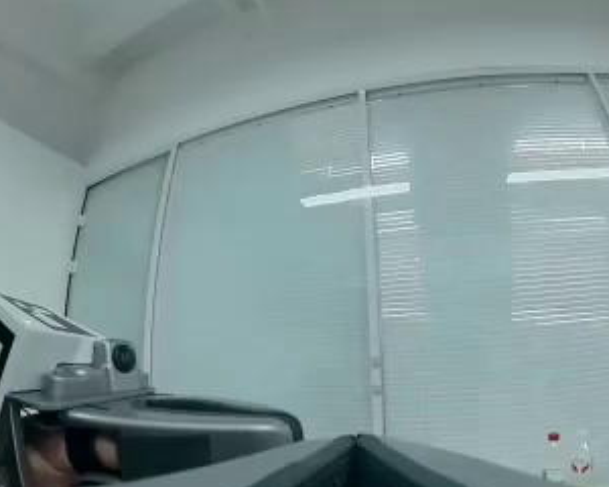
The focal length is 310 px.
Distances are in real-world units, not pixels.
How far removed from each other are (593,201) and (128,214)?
7.784ft

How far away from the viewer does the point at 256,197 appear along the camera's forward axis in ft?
4.77

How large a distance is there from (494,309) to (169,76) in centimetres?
261.3

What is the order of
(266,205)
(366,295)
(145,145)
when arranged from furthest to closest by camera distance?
(145,145), (266,205), (366,295)

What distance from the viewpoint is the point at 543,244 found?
0.89 meters

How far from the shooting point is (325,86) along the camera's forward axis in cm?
152.7

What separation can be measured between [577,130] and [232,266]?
1595 mm

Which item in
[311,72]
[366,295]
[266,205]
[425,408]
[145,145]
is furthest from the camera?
[145,145]

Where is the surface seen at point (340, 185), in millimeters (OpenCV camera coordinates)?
(147, -248, 1299)

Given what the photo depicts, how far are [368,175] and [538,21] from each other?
1318 mm

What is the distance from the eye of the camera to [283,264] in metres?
1.28

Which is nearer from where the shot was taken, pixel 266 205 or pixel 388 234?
pixel 388 234

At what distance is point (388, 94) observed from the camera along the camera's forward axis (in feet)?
4.45

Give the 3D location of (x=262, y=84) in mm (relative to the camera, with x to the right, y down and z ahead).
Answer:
(-255, -922, 1721)

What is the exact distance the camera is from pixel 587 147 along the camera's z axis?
907mm

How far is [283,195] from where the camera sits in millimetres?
1397

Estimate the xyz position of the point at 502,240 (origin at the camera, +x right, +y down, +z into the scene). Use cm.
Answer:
(70.4, -2.6, 96.2)

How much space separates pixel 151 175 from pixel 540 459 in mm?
2389

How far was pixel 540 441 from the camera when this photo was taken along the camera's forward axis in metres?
0.70

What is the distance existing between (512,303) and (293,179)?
104.1 centimetres

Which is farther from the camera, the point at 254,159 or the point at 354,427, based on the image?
the point at 254,159

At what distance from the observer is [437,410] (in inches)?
34.71

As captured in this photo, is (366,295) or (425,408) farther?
(366,295)
